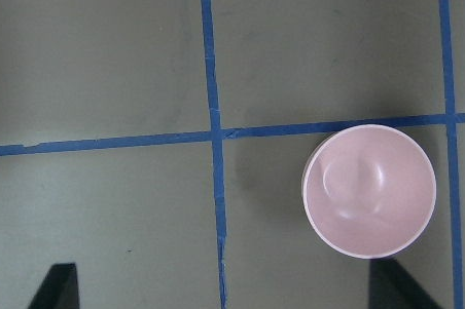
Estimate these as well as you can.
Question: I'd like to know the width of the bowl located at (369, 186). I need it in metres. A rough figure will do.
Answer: 0.12m

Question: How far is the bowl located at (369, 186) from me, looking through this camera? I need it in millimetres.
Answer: 468mm

